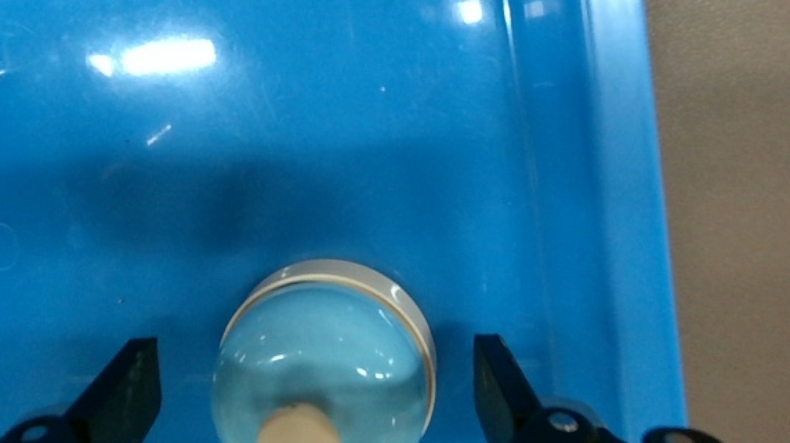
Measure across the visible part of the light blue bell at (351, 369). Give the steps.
Physical size ≈ 6.1 cm
Endpoints: (216, 369), (435, 369)
Apparent size = 435 − 216 = 219 px
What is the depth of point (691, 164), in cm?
14.9
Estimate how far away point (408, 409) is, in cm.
13.8
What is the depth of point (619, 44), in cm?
11.8
